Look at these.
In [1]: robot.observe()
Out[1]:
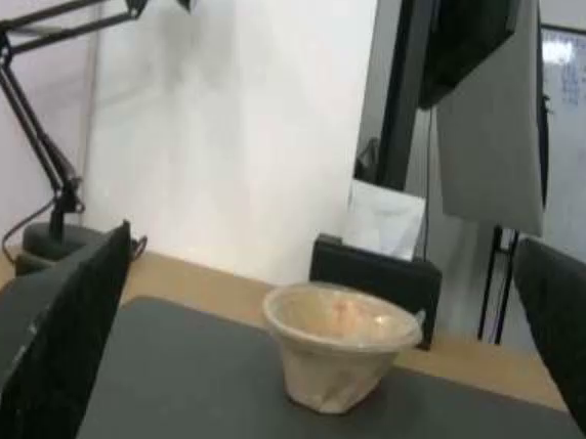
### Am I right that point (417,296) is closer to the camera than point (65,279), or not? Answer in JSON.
{"answer": false}

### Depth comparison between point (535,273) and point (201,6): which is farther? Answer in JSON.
{"answer": "point (201,6)"}

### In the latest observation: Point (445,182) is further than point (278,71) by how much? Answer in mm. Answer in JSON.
{"answer_mm": 1268}

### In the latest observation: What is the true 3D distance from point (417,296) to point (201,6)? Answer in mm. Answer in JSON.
{"answer_mm": 569}

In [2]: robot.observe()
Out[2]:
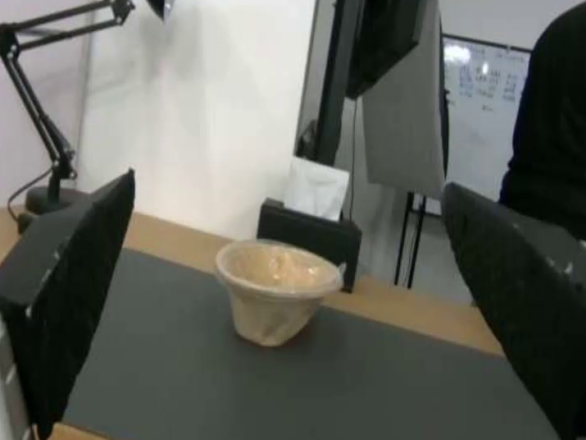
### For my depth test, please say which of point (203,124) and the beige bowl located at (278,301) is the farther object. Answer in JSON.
{"answer": "point (203,124)"}

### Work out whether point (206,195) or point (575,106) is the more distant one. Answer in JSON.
{"answer": "point (575,106)"}

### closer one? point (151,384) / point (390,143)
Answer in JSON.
{"answer": "point (151,384)"}

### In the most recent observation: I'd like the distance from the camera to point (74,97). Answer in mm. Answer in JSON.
{"answer_mm": 889}

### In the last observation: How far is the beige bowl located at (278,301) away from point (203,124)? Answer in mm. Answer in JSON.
{"answer_mm": 580}

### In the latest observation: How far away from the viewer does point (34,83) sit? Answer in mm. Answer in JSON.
{"answer_mm": 872}

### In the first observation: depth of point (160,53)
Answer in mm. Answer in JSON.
{"answer_mm": 965}

